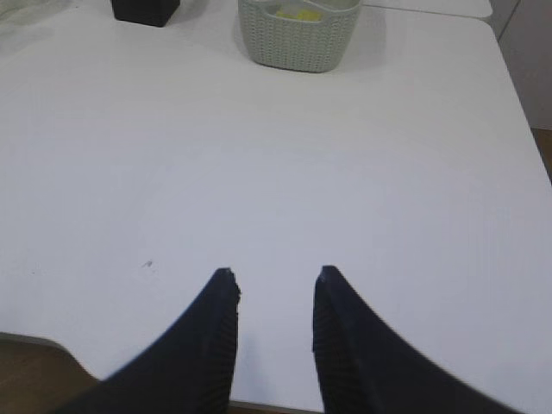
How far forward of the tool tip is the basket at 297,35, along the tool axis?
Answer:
around 0.435 m
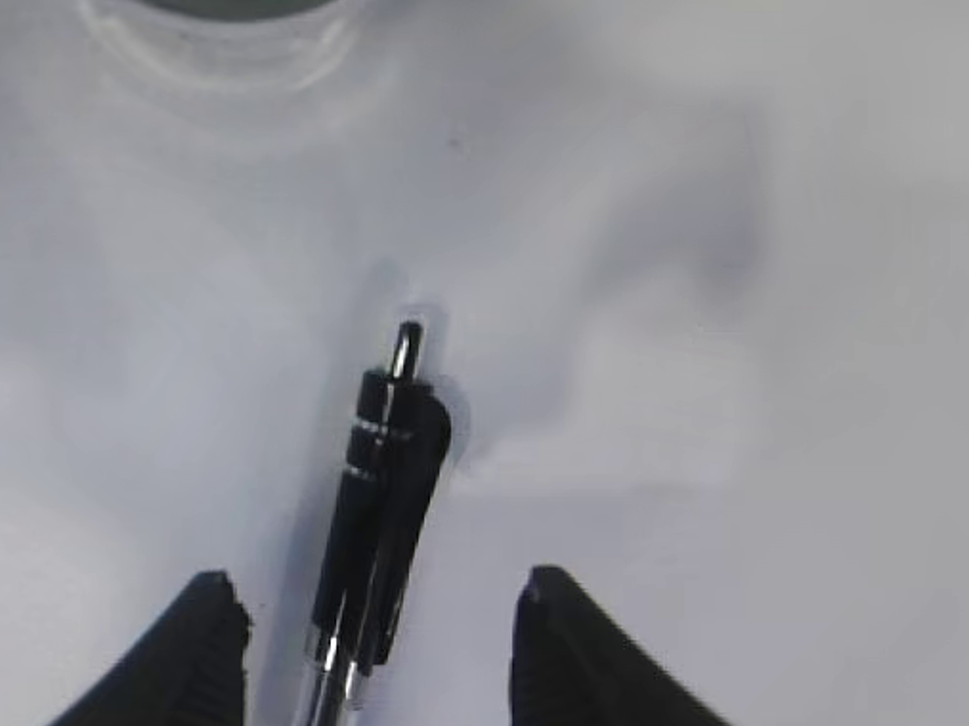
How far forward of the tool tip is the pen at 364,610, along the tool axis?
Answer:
around 0.027 m
